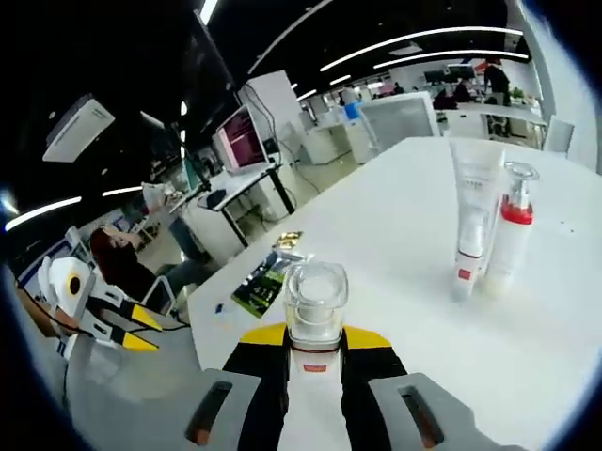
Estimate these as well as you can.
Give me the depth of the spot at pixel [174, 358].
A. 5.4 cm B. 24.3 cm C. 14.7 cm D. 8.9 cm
B. 24.3 cm

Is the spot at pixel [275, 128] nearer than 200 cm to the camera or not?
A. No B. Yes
A. No

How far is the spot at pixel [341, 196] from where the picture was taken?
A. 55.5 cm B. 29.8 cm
A. 55.5 cm

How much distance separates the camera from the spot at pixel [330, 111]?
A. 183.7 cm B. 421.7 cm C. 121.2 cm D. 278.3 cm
D. 278.3 cm

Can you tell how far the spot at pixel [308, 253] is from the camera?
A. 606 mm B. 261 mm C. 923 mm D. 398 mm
D. 398 mm

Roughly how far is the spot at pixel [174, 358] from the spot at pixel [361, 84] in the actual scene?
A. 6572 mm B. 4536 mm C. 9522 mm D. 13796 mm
A. 6572 mm

